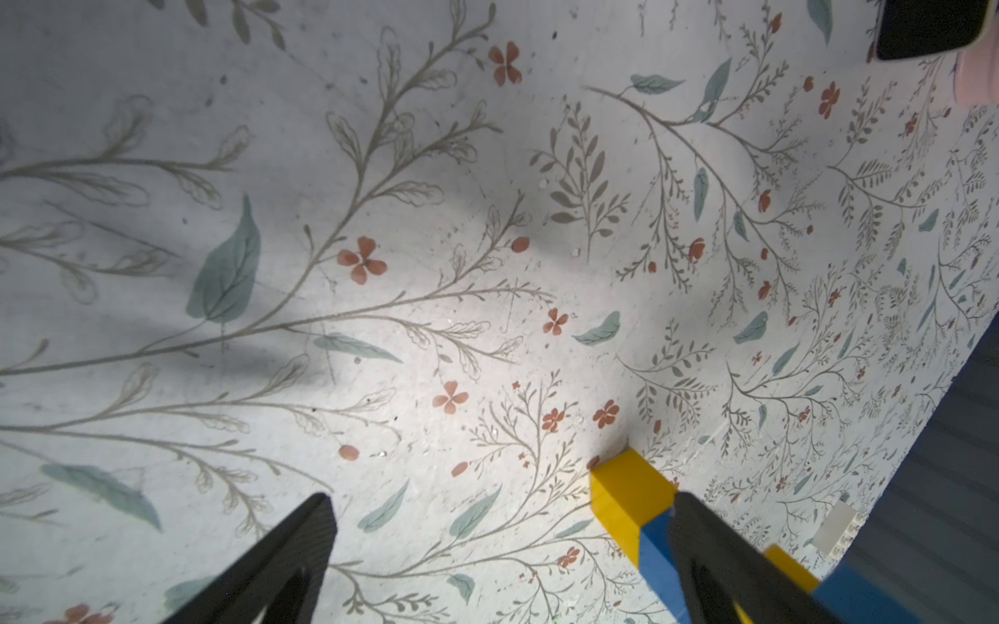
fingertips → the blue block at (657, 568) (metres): 0.120
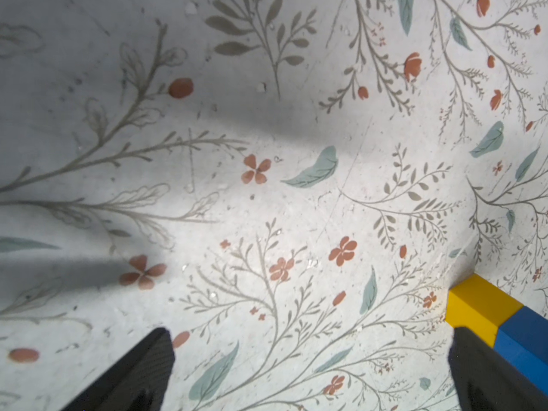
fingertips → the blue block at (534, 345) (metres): 0.170
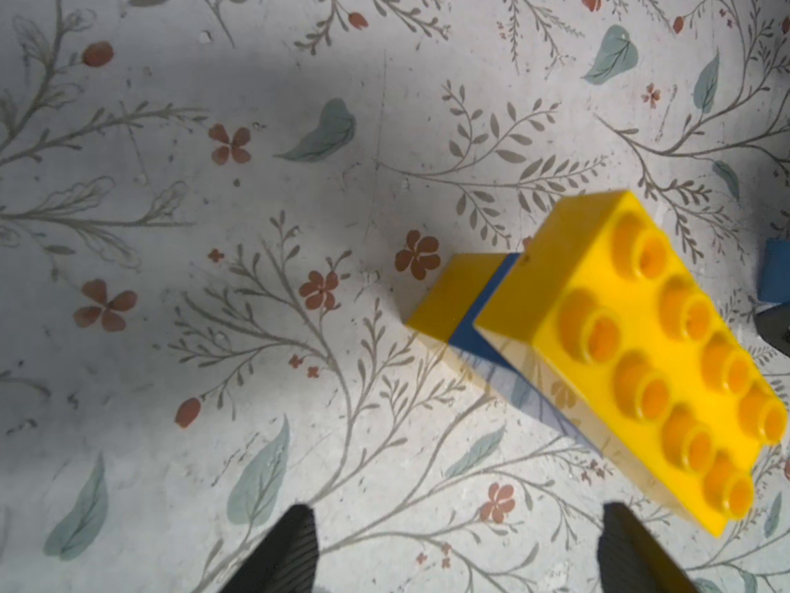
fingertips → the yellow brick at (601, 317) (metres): 0.052
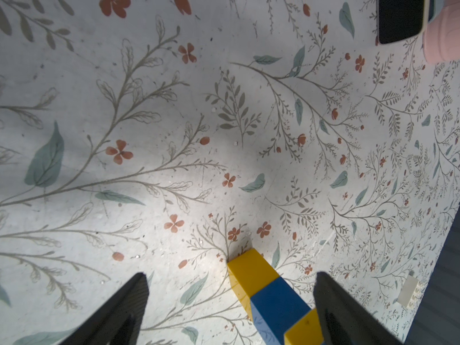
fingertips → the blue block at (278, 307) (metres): 0.070
